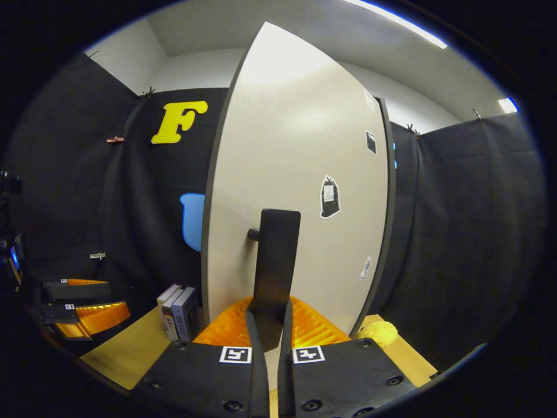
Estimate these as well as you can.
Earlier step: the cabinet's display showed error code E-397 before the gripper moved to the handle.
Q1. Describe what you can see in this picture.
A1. A gripper with orange fingers is in front of a pale door-like panel with a dark handle and a few stickers on it. Black curtains hang around the area, with a yellow letter F and a blue shape on the left. Some box- or book-like items stand on a yellowish surface below them.

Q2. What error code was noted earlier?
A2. Error code E-397

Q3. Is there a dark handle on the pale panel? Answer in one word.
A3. Yes

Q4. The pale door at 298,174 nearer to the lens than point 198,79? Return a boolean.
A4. True

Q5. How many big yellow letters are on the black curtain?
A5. There is one big yellow letter on the curtain.

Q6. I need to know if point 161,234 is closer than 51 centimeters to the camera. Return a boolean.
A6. False

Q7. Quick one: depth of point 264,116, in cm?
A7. 15.4 centimeters

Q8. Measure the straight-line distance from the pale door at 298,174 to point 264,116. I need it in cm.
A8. 7.1 centimeters

